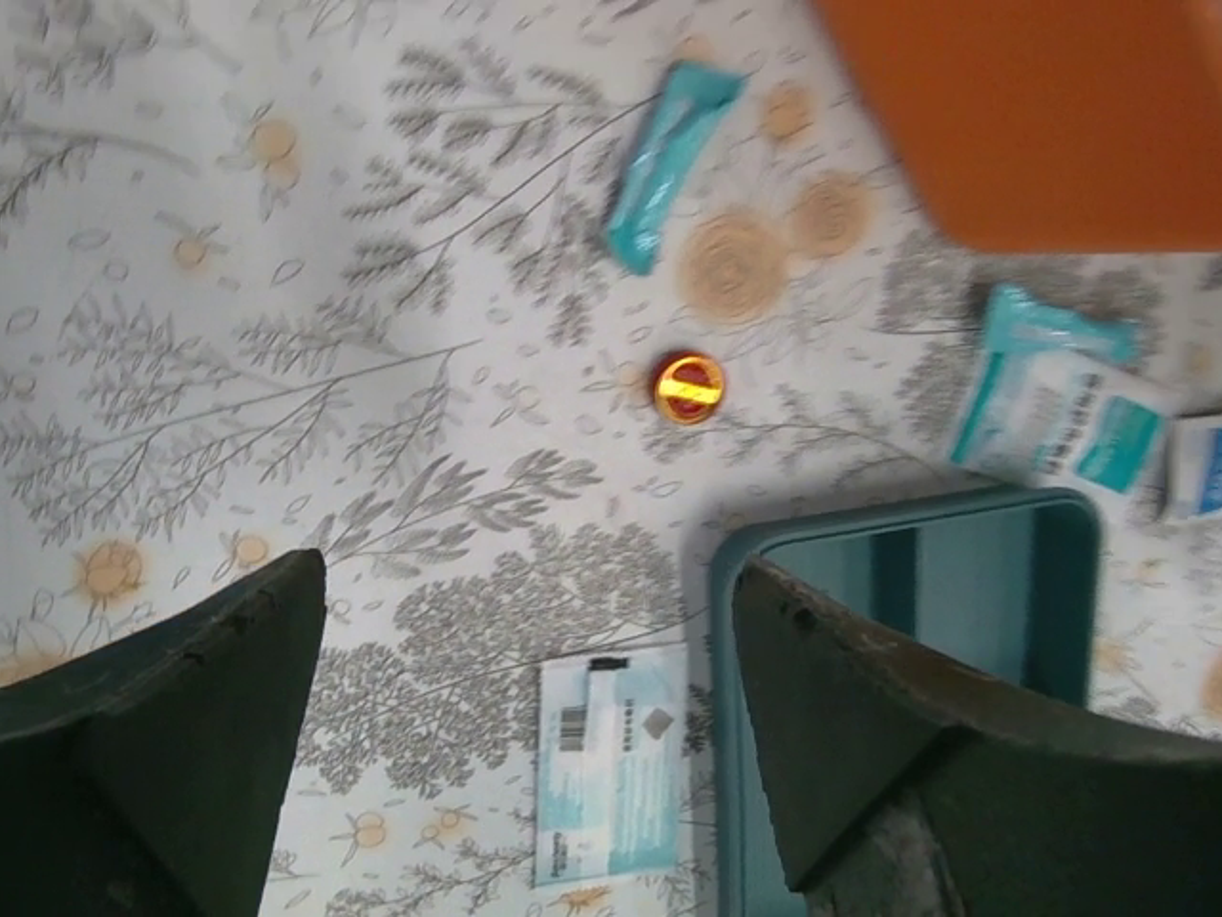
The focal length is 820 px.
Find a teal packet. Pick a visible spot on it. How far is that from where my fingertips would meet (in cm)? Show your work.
Where the fingertips would meet: at (522, 571), depth ≈ 14.9 cm
Teal packet: at (701, 90), depth ≈ 26.7 cm
Ahead = object depth − fingertip depth = 26.7 − 14.9 = 11.8 cm
Right of the fingertips ≈ 5.7 cm
Down from the fingertips ≈ -14.2 cm
Straight-line distance = √(ahead² + right² + down²) = √(11.8² + 5.7² + (-14.2)²) = 19.3 cm
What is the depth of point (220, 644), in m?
0.100
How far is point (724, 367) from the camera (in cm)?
29.6
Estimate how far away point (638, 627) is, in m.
0.313
